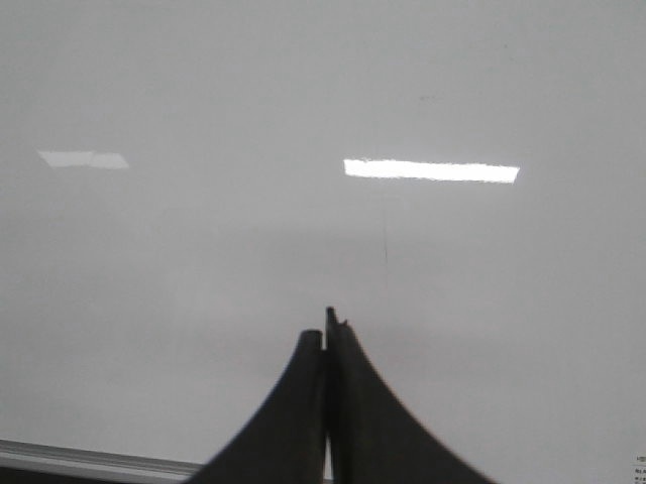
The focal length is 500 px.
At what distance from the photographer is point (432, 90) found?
305 millimetres

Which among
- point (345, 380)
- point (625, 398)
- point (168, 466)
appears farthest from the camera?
point (168, 466)

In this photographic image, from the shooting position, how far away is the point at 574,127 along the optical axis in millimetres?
295

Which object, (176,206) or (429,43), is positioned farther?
(176,206)

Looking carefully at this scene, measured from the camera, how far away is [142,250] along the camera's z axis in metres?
0.333

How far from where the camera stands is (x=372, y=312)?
314 mm

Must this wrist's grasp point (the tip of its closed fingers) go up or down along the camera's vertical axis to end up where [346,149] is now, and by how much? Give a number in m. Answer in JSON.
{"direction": "up", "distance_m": 0.083}

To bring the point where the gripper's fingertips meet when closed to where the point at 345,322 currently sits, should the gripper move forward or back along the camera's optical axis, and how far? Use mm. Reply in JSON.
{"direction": "forward", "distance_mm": 200}

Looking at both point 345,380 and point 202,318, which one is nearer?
point 345,380

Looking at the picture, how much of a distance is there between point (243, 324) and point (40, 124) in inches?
7.59

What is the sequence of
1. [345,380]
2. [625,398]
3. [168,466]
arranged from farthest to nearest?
[168,466] → [625,398] → [345,380]

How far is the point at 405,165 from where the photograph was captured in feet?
1.011

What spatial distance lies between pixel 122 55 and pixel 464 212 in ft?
0.798

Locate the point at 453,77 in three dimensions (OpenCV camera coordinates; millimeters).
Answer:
(81, -93, 303)

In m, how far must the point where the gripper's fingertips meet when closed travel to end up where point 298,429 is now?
0.043

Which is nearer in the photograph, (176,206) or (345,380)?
(345,380)

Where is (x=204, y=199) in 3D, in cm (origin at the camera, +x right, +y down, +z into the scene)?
(-7.6, -2.0, 32.6)

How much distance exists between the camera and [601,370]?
29.8 cm

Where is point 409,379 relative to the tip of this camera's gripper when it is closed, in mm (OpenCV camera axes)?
(53, 62, 197)

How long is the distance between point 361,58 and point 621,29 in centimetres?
15.0

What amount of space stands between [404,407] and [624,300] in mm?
271

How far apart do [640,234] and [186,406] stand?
0.303 metres

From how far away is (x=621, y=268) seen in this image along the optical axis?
29.4 cm

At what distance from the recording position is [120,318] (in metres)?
0.338

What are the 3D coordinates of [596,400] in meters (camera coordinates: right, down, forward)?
(0.165, 0.102, 0.300)

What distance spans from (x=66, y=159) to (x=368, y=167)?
20.4 cm

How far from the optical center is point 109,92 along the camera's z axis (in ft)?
1.089
